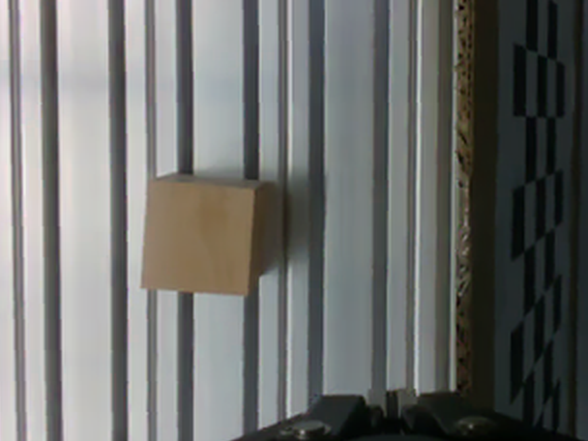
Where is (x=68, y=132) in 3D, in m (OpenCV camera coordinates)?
(-0.135, -0.054, 0.551)

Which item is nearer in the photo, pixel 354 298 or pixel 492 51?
pixel 492 51

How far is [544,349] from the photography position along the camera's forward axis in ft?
1.420

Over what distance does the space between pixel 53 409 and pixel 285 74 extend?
25.0cm

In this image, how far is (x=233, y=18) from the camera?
53.4 centimetres

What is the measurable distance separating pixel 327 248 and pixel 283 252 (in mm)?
28

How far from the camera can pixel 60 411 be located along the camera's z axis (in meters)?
0.571

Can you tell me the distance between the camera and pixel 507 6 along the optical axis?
31.9 cm

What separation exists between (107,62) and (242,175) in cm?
10.5

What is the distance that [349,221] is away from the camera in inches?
21.36

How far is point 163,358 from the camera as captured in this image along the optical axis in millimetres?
562

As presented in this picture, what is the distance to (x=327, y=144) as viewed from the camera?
53.8 centimetres

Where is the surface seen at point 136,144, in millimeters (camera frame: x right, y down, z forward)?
(-95, -47, 548)

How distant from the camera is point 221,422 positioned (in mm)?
563

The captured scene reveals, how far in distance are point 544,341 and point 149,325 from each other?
249 mm

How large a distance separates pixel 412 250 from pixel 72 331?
0.703 ft

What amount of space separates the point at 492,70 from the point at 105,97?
307 millimetres

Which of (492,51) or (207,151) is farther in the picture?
(207,151)

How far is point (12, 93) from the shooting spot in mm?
551

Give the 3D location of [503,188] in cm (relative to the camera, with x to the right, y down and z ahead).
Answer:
(8.0, -1.2, 32.7)

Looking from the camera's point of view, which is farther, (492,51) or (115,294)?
(115,294)
